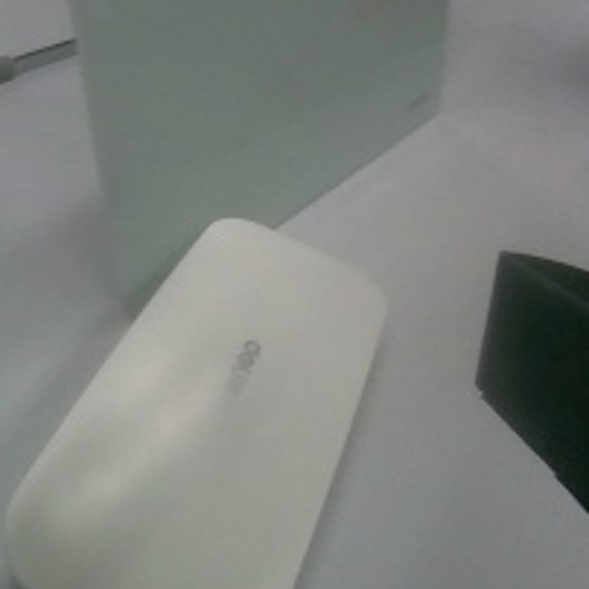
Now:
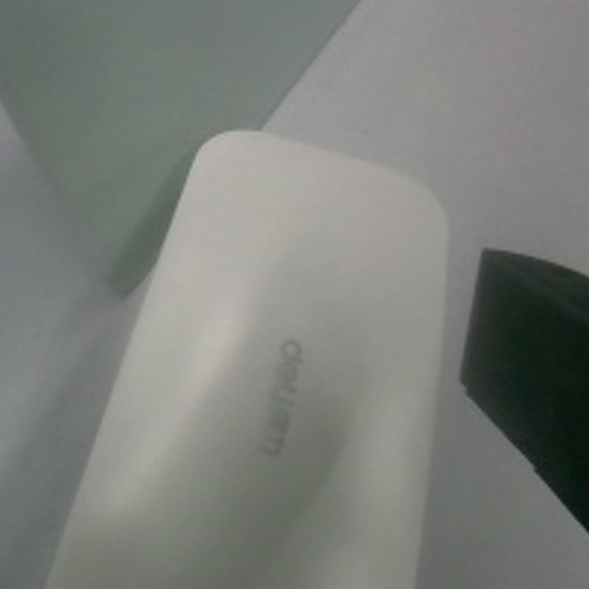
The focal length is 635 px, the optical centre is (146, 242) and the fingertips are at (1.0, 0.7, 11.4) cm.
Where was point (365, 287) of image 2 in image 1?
[317, 324]
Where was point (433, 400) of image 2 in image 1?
[356, 404]
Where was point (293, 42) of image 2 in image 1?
[298, 180]
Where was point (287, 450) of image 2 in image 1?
[236, 408]
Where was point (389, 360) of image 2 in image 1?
[326, 371]
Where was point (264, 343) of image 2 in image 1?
[232, 340]
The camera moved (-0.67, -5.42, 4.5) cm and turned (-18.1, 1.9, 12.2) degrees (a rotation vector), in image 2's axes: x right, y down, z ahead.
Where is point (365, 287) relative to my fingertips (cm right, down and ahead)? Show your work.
In image 1: (317, 324)
Lens distortion: small
With the camera's turn undone = (317, 324) rotated by (18.1, -1.9, -12.2) degrees = (289, 87)
Shift in y = 87 - 287 = -200 px
Pixels from centre = 87 - 242 = -155 px
Depth = (focal length × move down - pixels from centre × move ahead) / shift = (635 × (-5.42) - (-155) × 4.5) / (-200) = (-3441.7 - (-697.5)) / (-200) = -2744.2 / (-200) = 13.7 cm
Right of the camera = (x - centre x) × depth / focal length = (365 - 146) × 13.7 / 635 = 4.7 cm
Down from the camera = (y - centre y) × depth / focal length = (287 - 242) × 13.7 / 635 = 1.0 cm
From the fingertips = (right, down, depth) - fingertips = (4.7, 1.0, 13.7) - (1.0, 0.7, 11.4) = (3.7, 0.3, 2.3) cm
Is that point where the fingertips would close? no
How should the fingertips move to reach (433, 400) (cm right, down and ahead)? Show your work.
In image 1: (356, 404)
Lens distortion: small
With the camera's turn undone = (356, 404) rotated by (18.1, -1.9, -12.2) degrees = (337, 157)
Shift in y = 157 - 400 = -243 px
Pixels from centre = 157 - 242 = -85 px
Depth = (focal length × move down - pixels from centre × move ahead) / shift = (635 × (-5.42) - (-85) × 4.5) / (-243) = (-3441.7 - (-382.5)) / (-243) = -3059.2 / (-243) = 12.6 cm
Right of the camera = (x - centre x) × depth / focal length = (433 - 146) × 12.6 / 635 = 5.7 cm
Down from the camera = (y - centre y) × depth / focal length = (400 - 242) × 12.6 / 635 = 3.1 cm
From the fingertips = (right, down, depth) - fingertips = (5.7, 3.1, 12.6) - (1.0, 0.7, 11.4) = (4.7, 2.4, 1.2) cm
Is that point where the fingertips would close? no
